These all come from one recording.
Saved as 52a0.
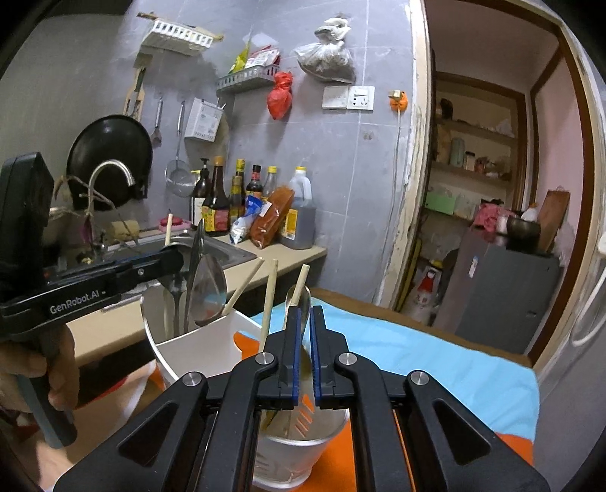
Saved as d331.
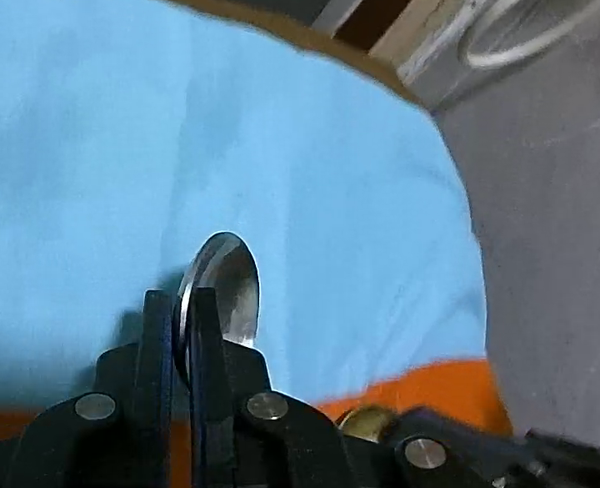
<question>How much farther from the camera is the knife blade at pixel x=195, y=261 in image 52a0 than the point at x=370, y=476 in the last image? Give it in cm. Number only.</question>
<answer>7.0</answer>
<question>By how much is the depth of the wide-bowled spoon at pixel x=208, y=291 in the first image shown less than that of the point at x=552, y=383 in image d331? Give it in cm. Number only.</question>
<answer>49.2</answer>
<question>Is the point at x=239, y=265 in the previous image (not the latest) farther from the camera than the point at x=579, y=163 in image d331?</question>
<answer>Nope.</answer>
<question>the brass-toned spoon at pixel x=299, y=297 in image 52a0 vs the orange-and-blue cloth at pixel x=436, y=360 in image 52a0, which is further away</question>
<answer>orange-and-blue cloth</answer>
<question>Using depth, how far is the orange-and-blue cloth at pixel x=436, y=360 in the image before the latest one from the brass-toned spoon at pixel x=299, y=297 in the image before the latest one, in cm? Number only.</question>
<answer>26.9</answer>
